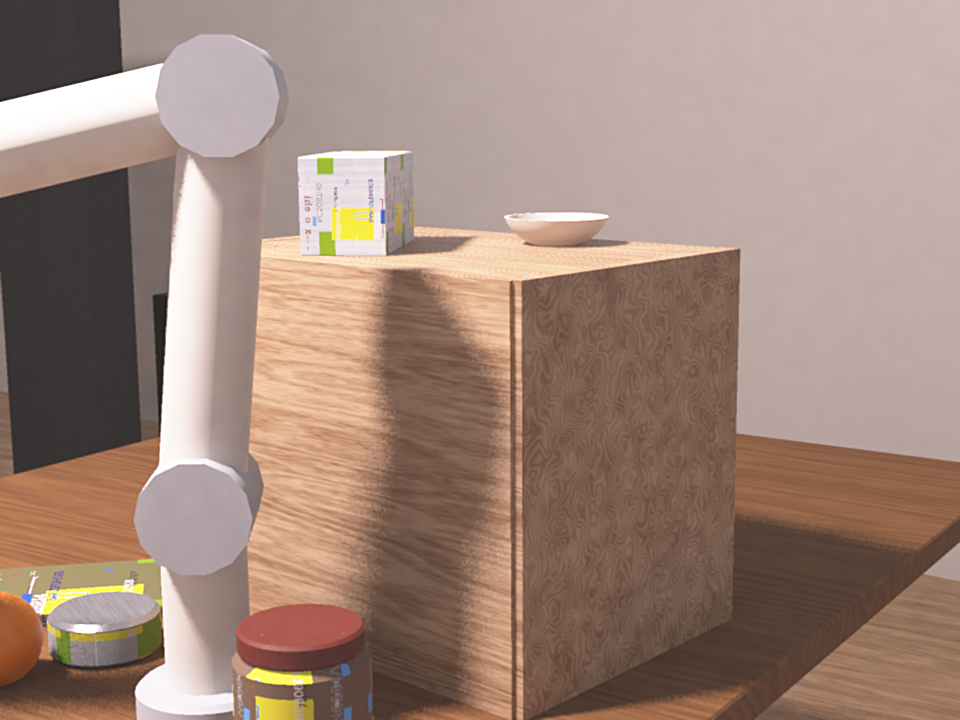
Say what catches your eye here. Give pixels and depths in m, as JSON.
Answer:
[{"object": "can", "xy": [104, 630], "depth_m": 1.075}, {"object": "box", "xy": [355, 203], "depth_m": 1.088}]

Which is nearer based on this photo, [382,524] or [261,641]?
[261,641]

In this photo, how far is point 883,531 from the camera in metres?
1.413

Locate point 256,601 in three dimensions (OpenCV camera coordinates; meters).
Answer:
(-0.180, 0.194, 1.162)

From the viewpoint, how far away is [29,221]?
348.2cm

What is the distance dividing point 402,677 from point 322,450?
178 millimetres

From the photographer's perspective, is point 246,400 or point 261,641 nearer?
point 261,641

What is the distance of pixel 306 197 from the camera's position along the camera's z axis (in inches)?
42.99

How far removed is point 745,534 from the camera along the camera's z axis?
4.618ft

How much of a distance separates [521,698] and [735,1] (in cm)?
280.6

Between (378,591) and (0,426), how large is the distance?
4324 millimetres

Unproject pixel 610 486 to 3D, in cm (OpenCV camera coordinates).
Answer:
(9.3, 9.0, 103.1)

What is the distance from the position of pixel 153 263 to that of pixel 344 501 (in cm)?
409.4

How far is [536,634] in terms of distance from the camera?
3.233ft

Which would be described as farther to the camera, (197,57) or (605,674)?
(605,674)

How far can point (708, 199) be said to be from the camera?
11.874 feet

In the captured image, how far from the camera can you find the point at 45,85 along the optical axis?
3.377 m

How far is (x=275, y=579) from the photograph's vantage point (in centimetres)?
114.1
